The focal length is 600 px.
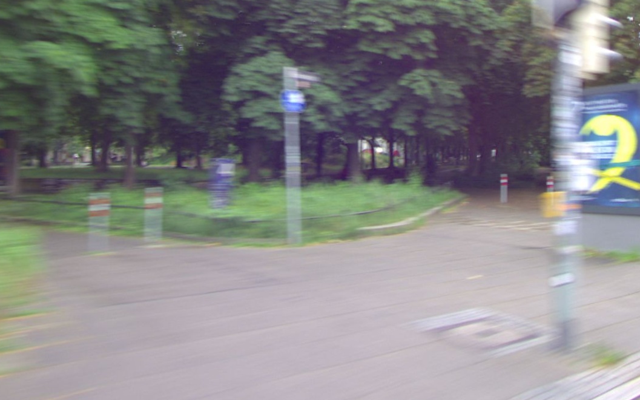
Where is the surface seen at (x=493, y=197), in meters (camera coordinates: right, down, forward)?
(6.36, -0.10, 22.41)

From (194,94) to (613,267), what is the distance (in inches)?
785

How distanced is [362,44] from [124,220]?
11.3 m

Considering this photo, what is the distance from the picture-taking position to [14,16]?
14992 millimetres

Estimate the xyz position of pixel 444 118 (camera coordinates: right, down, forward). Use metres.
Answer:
(4.60, -2.93, 22.28)

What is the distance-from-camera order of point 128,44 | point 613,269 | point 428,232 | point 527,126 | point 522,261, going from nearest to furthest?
point 613,269
point 522,261
point 428,232
point 128,44
point 527,126

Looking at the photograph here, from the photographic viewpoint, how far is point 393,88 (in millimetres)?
21738

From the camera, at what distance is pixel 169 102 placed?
22.9m

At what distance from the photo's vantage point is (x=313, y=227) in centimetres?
1169

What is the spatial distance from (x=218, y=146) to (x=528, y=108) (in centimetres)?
3216

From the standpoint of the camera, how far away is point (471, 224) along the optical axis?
43.8 feet

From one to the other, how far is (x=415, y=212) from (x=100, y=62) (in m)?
9.86

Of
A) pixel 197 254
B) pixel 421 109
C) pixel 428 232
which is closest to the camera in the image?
pixel 197 254

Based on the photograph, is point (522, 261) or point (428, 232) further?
point (428, 232)

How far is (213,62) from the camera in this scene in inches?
1004

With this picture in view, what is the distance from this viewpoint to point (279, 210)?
12.3 meters

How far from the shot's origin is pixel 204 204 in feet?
45.7

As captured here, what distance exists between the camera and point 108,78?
673 inches

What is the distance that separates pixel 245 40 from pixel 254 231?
1315cm

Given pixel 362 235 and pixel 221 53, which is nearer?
pixel 362 235

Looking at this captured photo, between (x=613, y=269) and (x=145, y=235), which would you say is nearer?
(x=613, y=269)

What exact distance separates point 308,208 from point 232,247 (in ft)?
7.73

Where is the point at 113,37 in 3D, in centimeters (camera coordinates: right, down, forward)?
(-585, -444, 1662)
